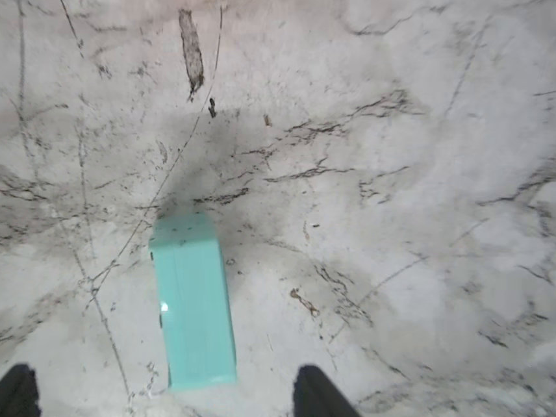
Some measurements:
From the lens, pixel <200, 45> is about 224 millimeters away.
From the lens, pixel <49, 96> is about 211 millimeters away.
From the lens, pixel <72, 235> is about 223 millimeters away.
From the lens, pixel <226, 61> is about 228 millimeters away.
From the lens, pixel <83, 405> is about 237 millimeters away.
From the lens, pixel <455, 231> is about 265 millimeters away.
